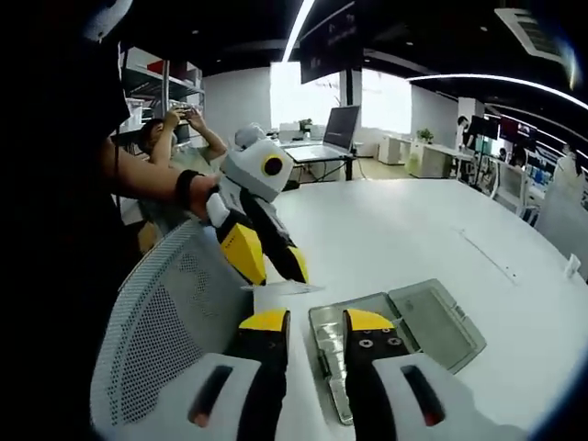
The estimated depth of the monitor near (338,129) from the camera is 93.2 cm.
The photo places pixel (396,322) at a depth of 21.2 cm.
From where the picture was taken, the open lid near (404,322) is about 21.1 cm away.
